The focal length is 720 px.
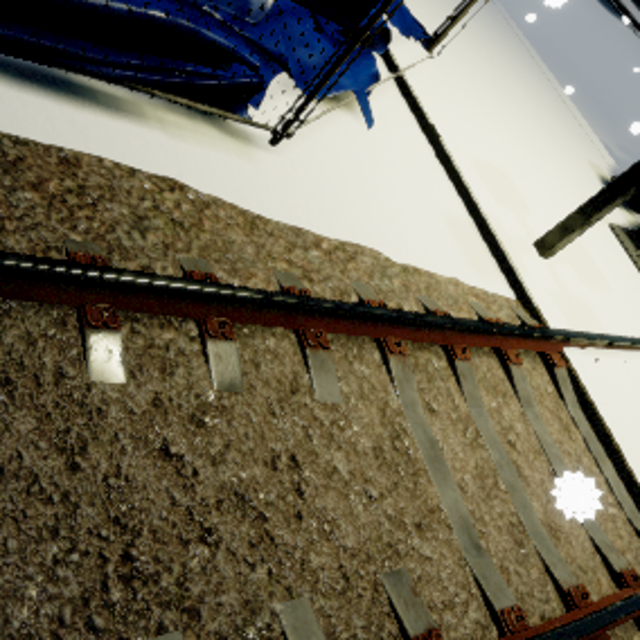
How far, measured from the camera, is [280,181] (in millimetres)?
5468

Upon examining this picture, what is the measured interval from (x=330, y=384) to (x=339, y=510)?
0.79 m

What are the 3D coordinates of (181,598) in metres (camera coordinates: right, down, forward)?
(-0.57, 1.13, 2.95)

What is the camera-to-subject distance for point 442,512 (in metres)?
4.34

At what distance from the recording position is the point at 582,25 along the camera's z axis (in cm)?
2021

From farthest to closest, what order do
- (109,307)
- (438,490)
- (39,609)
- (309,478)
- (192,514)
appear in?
(438,490), (309,478), (109,307), (192,514), (39,609)

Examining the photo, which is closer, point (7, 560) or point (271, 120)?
point (7, 560)

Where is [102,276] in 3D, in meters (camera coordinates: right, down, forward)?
(-1.02, -0.21, 3.35)

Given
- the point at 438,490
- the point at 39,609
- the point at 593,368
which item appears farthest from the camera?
the point at 593,368

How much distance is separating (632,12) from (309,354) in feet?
95.7

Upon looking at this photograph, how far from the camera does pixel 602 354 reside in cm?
700

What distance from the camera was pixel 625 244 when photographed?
9.41 meters

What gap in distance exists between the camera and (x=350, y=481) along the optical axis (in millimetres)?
3981

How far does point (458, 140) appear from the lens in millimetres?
7950

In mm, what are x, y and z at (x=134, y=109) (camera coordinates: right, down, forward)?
(-1267, -1436, 4819)

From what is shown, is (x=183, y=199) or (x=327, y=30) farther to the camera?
(x=327, y=30)

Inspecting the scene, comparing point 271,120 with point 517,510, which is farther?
point 271,120

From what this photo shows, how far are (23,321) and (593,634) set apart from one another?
12.3 ft

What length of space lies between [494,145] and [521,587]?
5.65m

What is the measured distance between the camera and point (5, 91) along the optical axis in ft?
13.6

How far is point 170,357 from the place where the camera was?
3.63m

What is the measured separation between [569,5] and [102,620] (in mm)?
22365

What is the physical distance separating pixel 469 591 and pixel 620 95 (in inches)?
645
